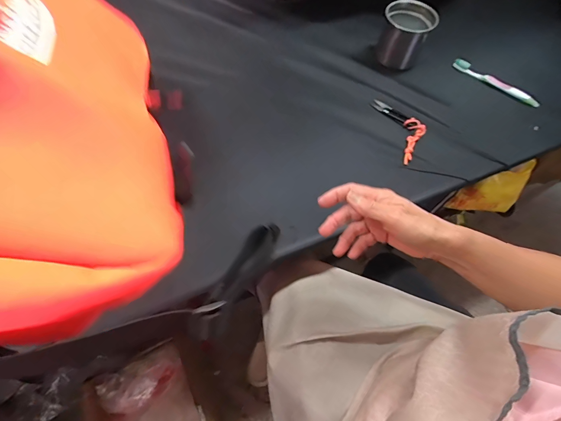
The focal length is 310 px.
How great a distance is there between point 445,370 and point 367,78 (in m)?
0.569

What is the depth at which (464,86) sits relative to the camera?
703mm

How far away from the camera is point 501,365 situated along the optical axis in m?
0.249

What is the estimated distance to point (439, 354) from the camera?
320mm

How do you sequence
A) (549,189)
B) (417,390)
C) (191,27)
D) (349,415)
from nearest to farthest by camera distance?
(417,390) < (349,415) < (191,27) < (549,189)

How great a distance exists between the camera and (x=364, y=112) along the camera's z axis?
61.6cm

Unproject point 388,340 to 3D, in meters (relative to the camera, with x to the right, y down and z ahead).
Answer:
(0.174, 0.210, 0.497)

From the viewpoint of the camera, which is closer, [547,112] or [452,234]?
[452,234]

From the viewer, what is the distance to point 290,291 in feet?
1.703

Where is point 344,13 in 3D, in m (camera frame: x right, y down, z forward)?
(0.198, -0.606, 0.947)

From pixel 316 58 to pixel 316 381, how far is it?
0.633 meters

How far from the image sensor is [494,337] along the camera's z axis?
26.2cm

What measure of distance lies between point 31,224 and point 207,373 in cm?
103.3

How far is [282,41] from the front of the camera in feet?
2.345

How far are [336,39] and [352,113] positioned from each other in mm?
207

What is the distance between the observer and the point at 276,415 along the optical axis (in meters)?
0.503

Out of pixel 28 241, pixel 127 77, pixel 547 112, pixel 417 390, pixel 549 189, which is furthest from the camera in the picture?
pixel 549 189

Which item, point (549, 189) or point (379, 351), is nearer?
point (379, 351)

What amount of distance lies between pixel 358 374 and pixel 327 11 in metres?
1.000

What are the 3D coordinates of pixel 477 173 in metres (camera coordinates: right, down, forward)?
(0.356, -0.068, 0.555)

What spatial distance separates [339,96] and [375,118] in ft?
0.282

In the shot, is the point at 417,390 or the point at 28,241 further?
the point at 417,390

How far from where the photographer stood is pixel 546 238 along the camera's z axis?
1.464 metres
